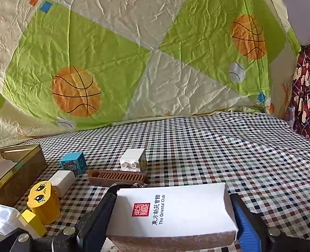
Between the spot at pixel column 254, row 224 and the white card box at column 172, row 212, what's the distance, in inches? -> roughly 1.8 in
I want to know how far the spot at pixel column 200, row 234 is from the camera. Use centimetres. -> roughly 7.4 cm
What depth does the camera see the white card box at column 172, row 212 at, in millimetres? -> roughly 91 mm
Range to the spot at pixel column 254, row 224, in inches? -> roughly 2.6 in
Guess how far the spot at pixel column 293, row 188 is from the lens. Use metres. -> roughly 0.176 m
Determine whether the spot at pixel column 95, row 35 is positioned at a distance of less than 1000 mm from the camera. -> yes
